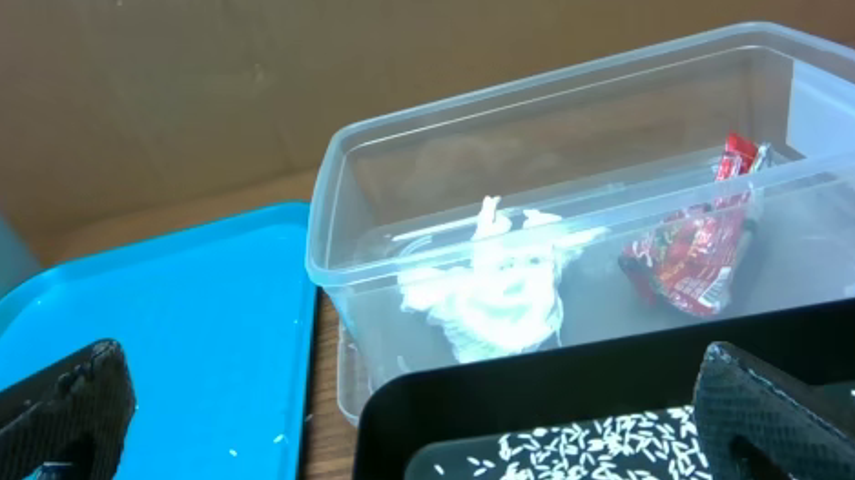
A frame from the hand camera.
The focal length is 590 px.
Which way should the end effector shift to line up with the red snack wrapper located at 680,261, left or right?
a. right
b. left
a
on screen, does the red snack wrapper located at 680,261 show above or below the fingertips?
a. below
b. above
b
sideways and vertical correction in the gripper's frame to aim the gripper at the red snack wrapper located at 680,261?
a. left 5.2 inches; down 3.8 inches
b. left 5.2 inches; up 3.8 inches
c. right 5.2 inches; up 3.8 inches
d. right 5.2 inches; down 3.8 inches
d
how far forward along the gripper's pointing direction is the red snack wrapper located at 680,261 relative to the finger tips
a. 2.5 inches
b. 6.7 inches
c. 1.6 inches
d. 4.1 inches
b
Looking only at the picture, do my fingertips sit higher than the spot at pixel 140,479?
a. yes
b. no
a
